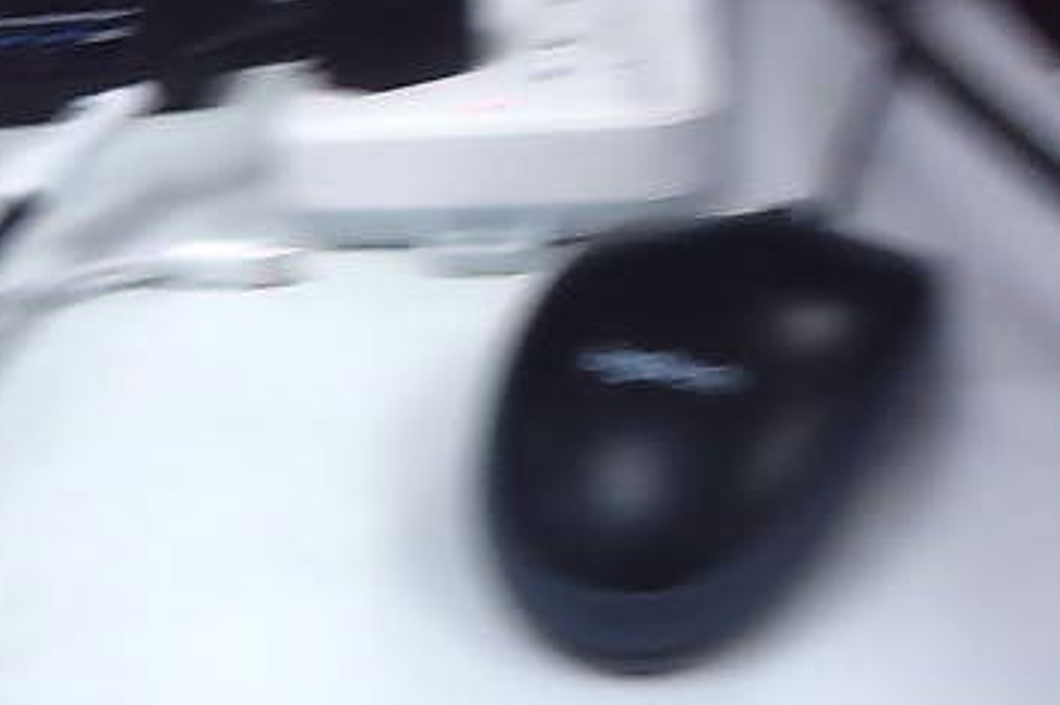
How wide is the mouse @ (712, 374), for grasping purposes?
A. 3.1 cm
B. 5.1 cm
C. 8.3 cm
B.
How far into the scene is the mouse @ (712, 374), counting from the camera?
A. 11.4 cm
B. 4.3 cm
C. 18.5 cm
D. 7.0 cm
C.
